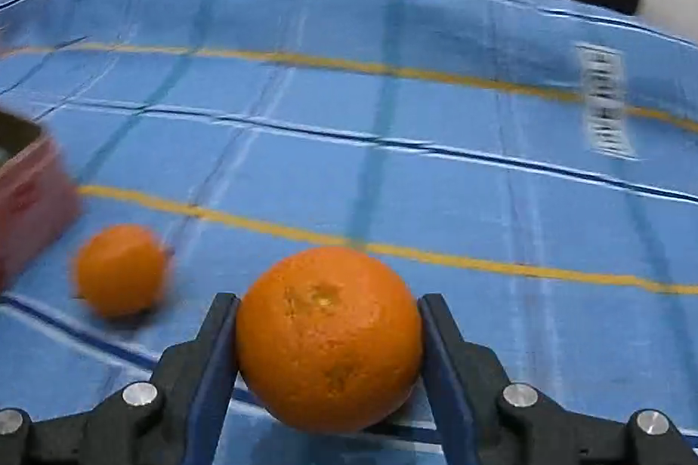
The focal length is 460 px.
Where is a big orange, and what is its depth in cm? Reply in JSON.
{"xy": [330, 339], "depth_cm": 9.5}
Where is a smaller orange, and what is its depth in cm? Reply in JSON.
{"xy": [119, 269], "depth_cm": 15.9}
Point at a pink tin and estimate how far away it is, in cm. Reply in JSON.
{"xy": [11, 210], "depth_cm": 17.5}
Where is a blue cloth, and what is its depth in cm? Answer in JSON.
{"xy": [471, 149], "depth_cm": 25.6}
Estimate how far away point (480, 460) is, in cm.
6.5
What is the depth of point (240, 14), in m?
0.349
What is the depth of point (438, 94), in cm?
29.7
